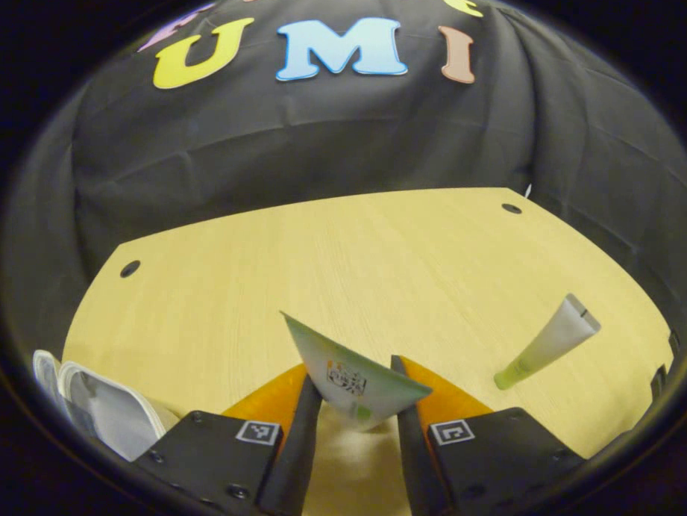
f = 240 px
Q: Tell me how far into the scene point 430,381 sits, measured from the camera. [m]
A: 0.106 m
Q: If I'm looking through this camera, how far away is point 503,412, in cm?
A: 5.8 cm
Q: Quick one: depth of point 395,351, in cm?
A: 21.7 cm
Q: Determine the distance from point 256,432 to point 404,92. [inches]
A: 26.7 in
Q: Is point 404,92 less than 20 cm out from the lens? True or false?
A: False
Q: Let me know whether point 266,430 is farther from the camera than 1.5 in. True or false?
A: True
